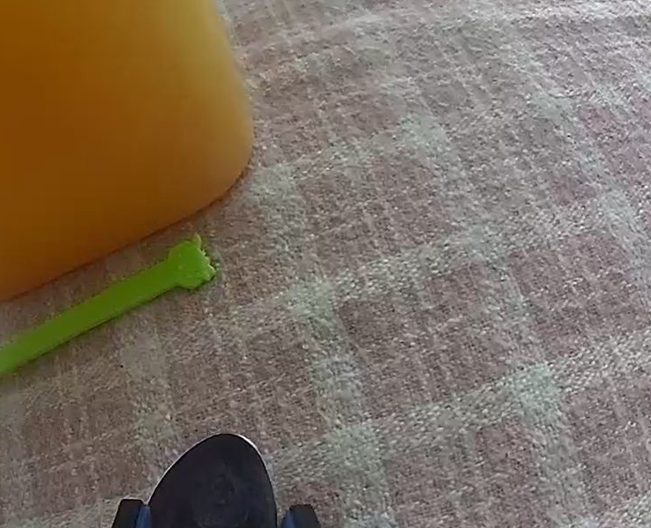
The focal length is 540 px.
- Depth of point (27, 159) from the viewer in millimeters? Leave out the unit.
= 102
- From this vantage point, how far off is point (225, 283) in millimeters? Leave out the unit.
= 147
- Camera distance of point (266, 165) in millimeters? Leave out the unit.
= 162
